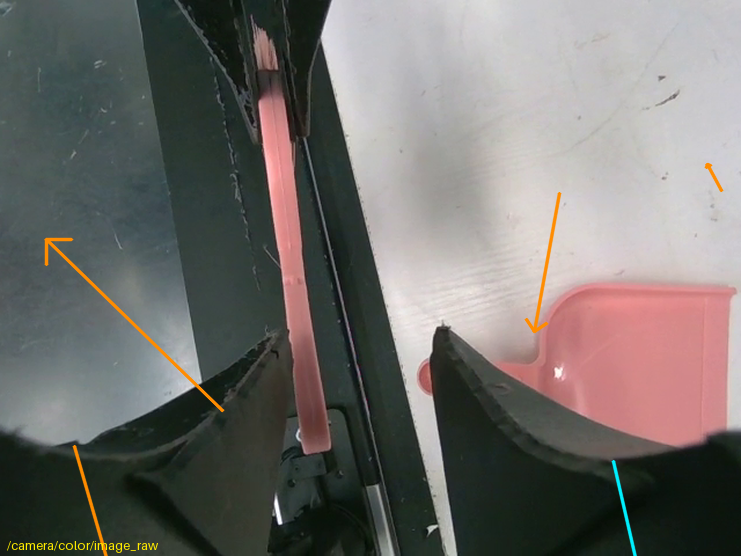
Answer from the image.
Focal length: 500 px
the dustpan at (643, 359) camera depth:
334 millimeters.
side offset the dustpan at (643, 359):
193 millimeters right.
